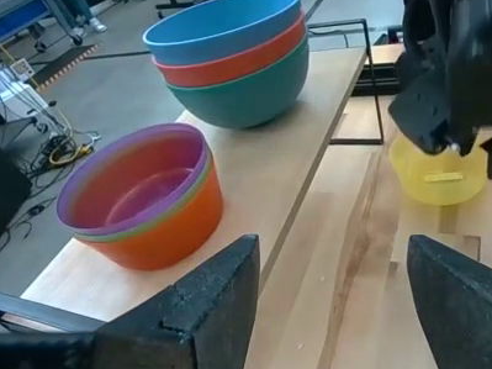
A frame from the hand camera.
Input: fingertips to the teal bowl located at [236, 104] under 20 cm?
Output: nope
